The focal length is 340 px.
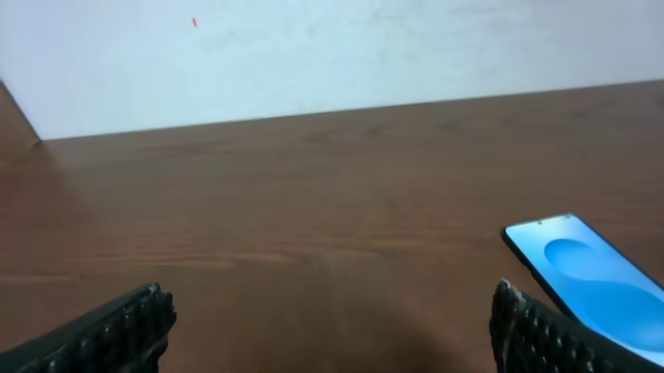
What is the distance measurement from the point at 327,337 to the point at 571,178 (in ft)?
1.05

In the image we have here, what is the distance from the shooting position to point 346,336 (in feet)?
0.81

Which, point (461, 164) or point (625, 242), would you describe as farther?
point (461, 164)

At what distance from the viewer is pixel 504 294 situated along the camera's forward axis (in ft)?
0.30

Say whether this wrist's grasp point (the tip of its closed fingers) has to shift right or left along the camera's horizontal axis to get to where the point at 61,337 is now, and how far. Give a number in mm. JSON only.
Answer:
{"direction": "left", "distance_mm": 51}

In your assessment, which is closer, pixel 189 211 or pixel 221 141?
pixel 189 211

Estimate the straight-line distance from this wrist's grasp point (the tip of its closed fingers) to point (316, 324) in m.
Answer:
0.18

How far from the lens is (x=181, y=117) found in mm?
597

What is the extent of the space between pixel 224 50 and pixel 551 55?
0.53 meters

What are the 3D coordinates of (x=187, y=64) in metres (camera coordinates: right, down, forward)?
(-0.240, -0.199, 0.545)

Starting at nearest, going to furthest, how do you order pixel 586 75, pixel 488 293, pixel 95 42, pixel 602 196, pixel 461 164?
pixel 488 293 < pixel 602 196 < pixel 461 164 < pixel 95 42 < pixel 586 75

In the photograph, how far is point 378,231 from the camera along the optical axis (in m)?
0.33

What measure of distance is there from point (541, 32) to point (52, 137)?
86.6cm

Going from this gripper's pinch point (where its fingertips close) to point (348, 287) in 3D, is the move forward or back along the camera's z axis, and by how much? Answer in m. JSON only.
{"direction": "forward", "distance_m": 0.187}

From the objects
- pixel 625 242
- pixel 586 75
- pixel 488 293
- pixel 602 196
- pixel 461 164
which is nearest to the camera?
pixel 488 293

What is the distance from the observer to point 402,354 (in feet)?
0.76

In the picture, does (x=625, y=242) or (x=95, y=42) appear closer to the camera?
(x=625, y=242)

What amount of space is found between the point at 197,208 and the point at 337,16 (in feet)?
1.15

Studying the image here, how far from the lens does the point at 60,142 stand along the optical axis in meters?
0.60

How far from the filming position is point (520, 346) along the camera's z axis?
0.08 metres

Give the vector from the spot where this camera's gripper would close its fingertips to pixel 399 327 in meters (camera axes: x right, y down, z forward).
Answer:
(0.049, 0.071, 0.153)

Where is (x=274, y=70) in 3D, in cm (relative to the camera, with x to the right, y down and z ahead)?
(-9.9, -19.1, 55.5)

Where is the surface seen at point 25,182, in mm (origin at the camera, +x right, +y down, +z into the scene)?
(-456, -6, 492)

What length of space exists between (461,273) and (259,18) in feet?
1.50

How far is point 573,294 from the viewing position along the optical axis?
248 millimetres

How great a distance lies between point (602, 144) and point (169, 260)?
52.9 centimetres

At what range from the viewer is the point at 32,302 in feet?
0.99
